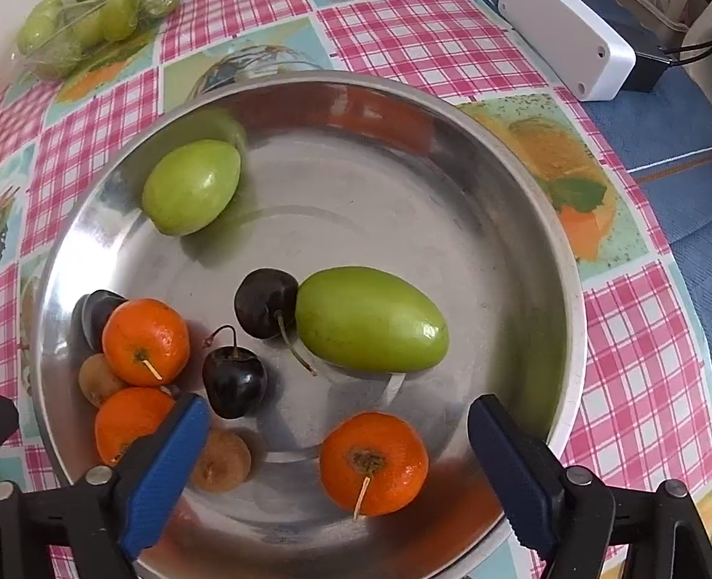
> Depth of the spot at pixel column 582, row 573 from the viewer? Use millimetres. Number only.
42
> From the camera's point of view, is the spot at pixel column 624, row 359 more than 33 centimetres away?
No.
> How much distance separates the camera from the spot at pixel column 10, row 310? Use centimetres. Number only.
17.0
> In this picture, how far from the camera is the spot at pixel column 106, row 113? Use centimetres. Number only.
21.2
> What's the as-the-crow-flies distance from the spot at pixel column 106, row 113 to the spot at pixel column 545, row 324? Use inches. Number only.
11.9
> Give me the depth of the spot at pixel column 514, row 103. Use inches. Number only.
7.4
